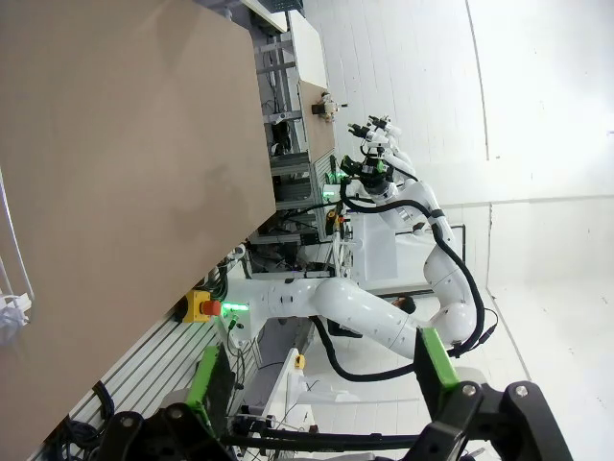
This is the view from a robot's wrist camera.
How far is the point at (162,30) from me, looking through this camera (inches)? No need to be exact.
Depth: 20 in.
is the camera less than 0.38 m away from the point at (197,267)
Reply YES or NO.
NO.
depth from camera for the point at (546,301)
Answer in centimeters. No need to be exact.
397 cm, roughly.
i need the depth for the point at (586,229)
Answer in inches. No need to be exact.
About 152 in.
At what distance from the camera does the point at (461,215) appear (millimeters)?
About 4340 mm from the camera.
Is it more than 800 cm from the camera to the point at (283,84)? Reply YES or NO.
NO.
